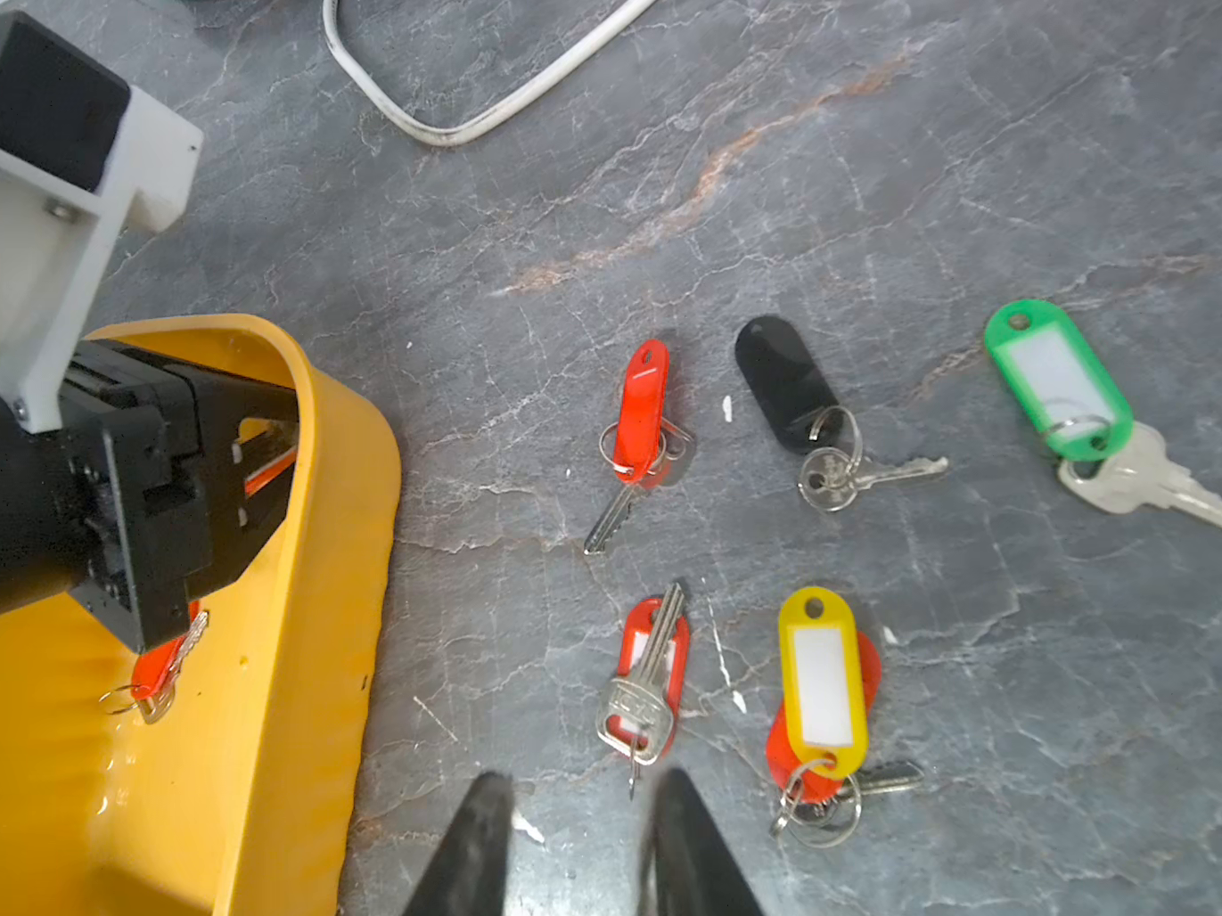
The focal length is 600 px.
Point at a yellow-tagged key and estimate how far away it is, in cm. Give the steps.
Location: (815, 621)
Edges: (784, 686), (861, 679)
Apparent size = sqrt((861 - 784)^2 + (686 - 679)^2) = 77 px
Physical size ≈ 2.2 cm
Distance = focal length * physical size / apparent size = 600 * 2.2 / 77 = 17.1 cm
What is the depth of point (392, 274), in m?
0.282
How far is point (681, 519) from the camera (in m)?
0.208
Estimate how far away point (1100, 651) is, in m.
0.159
